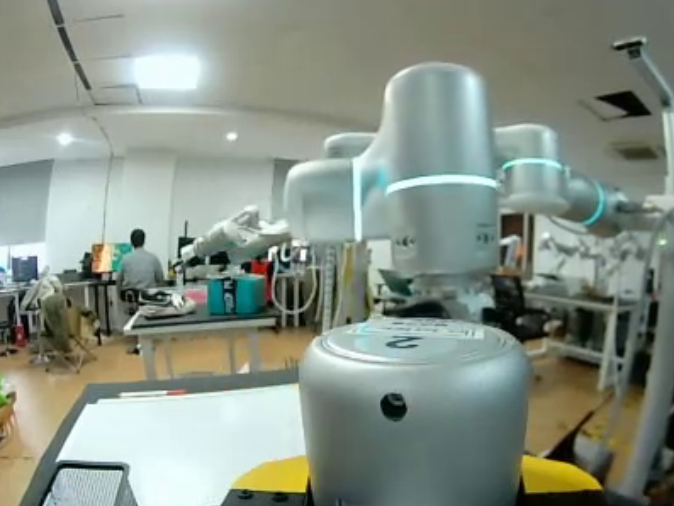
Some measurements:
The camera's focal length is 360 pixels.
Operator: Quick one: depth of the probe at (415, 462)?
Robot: 0.059 meters from the camera.
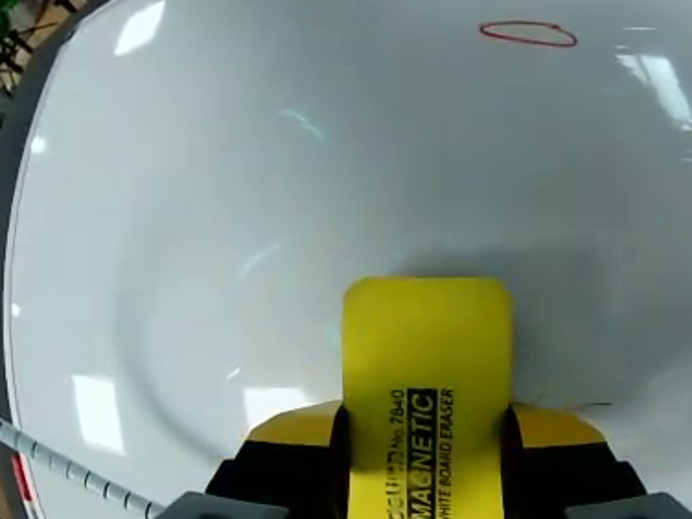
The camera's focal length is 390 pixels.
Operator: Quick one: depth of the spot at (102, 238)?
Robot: 0.186 meters from the camera.
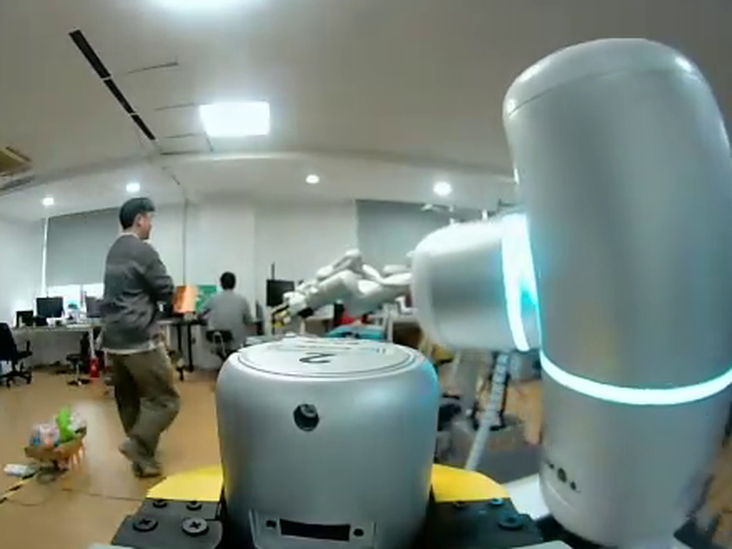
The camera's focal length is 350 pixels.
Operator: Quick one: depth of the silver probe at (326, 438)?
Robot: 0.060 meters from the camera.
